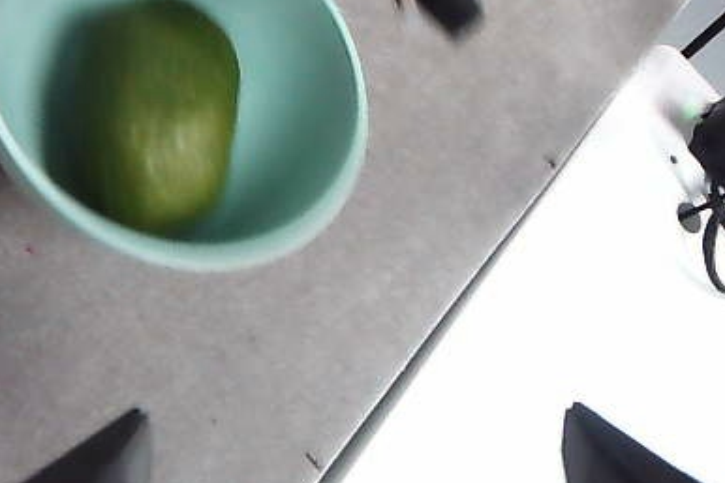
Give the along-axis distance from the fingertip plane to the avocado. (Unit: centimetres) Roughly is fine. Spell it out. sixteen centimetres
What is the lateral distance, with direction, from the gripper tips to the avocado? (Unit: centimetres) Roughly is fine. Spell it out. six centimetres to the left
